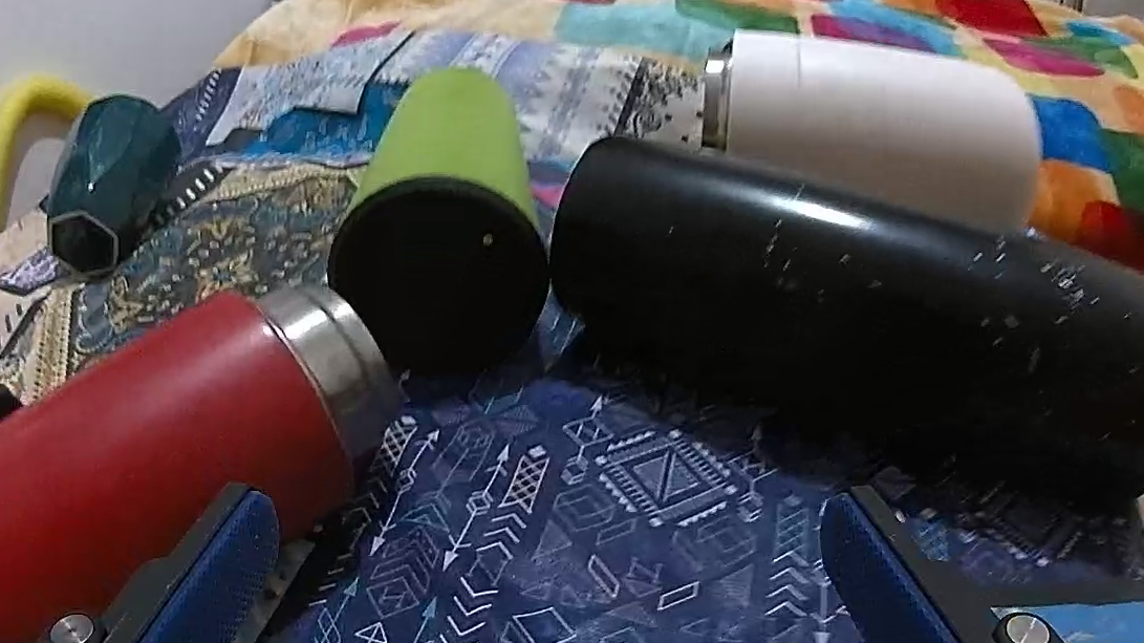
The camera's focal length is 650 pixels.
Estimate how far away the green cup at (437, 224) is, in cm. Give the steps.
Actual span ≈ 5.8 cm
Edge pixels: (333, 247), (534, 204)
Apparent span = sqrt((534 - 333)^2 + (247 - 204)^2) = 206 px
Distance = focal length * actual span / apparent span = 650 * 5.8 / 206 = 18.3 cm
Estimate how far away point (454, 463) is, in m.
0.17
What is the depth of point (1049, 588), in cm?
11.7
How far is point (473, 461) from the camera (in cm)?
17.0
